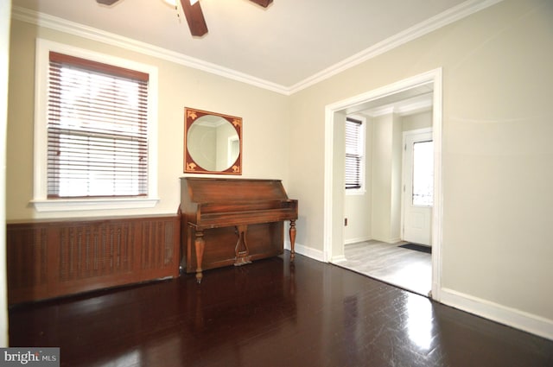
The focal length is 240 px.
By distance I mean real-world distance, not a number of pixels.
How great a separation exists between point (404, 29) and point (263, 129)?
211 cm

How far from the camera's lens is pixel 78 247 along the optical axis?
2.29 meters

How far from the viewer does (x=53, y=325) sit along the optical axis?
181 cm

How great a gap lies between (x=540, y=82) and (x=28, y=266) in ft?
14.1

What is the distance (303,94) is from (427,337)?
10.8 feet

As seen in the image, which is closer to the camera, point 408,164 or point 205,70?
point 205,70

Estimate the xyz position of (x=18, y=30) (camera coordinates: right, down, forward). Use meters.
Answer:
(-2.36, -1.40, 2.23)

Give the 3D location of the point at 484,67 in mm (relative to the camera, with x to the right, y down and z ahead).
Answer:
(1719, -958, 2023)

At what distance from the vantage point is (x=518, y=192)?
186cm

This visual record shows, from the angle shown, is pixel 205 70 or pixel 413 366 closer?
pixel 413 366

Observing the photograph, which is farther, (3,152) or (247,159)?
(247,159)

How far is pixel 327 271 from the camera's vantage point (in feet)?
9.98

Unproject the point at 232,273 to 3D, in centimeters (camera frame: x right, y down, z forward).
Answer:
(-54, 108, 295)

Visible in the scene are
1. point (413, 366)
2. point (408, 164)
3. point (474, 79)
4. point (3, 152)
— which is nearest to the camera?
point (3, 152)

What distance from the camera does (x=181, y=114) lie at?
3047 millimetres

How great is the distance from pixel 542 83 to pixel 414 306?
199cm

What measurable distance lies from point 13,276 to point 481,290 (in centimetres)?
389

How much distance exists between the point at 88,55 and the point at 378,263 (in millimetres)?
4175

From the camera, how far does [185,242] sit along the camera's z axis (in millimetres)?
2863

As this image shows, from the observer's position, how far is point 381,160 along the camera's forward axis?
4.71 metres

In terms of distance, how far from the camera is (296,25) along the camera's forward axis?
2.40 meters

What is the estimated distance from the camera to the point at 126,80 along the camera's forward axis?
8.96 ft

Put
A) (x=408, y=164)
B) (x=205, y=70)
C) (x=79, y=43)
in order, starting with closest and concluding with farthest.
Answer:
(x=79, y=43) < (x=205, y=70) < (x=408, y=164)
